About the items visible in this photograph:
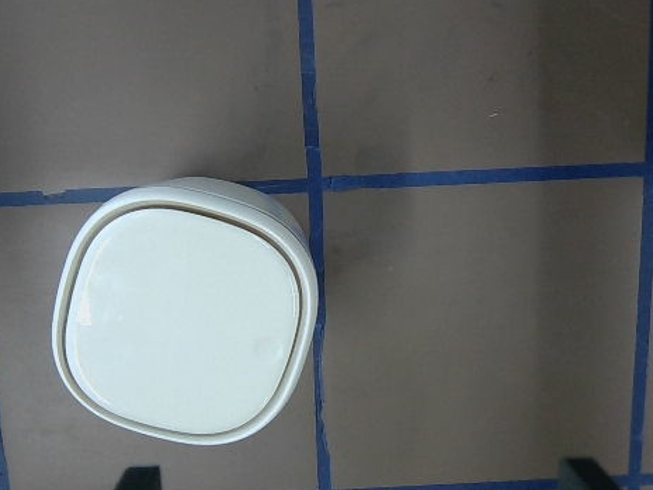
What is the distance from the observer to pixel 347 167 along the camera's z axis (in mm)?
452

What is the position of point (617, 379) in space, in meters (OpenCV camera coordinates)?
(0.217, 0.101, 0.491)

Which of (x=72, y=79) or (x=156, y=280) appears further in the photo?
(x=72, y=79)

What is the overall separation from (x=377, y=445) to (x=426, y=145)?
0.747ft

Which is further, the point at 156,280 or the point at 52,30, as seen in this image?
the point at 52,30

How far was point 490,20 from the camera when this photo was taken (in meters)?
0.44

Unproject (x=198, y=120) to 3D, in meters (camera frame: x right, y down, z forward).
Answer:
(-0.088, -0.086, 0.442)

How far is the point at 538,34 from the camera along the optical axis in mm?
439

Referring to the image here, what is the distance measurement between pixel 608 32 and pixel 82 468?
19.40 inches

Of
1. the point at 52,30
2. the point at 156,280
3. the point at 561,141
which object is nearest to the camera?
the point at 156,280

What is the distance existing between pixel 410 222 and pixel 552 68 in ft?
0.47

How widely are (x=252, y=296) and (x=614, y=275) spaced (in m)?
0.29

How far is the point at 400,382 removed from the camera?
0.48m

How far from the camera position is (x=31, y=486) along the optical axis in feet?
1.62

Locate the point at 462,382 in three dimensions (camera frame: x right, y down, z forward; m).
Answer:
(0.101, 0.102, 0.487)

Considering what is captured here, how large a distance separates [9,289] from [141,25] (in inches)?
8.24

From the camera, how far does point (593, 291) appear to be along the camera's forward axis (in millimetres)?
476

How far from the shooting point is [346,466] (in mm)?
497

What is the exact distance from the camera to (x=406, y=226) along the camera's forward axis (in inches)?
18.19

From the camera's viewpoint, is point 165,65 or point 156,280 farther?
point 165,65

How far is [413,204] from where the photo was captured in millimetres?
459

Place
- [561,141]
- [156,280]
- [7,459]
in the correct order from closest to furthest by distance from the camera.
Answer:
[156,280] < [561,141] < [7,459]

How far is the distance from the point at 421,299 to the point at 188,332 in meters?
0.20
